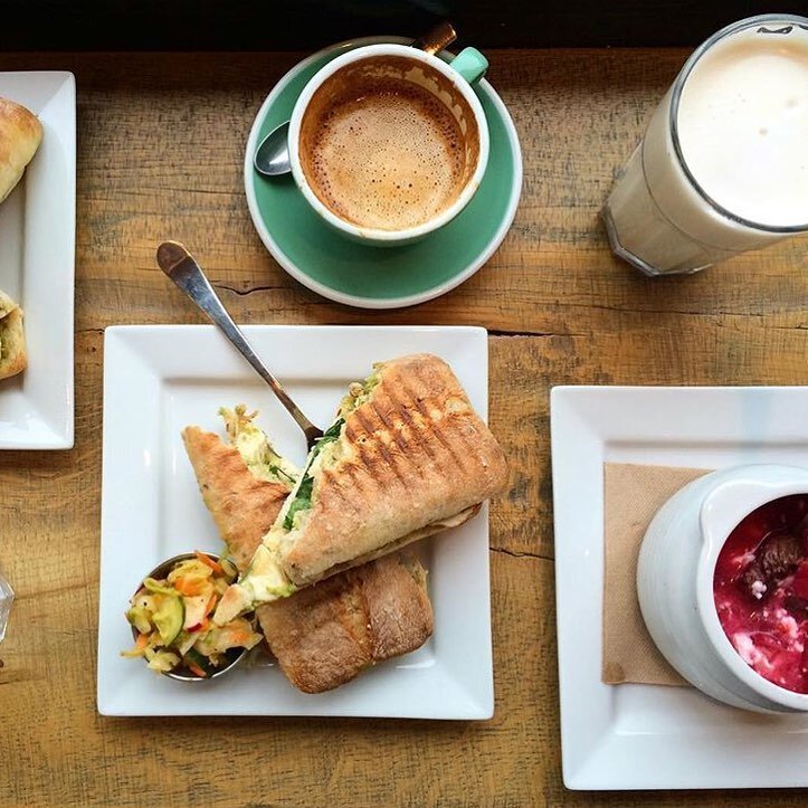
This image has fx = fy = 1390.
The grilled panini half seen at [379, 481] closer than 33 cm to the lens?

no

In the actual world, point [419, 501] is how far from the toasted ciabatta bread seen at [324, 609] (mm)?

approximately 79 mm

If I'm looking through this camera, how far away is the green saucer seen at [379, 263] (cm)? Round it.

approximately 78 cm

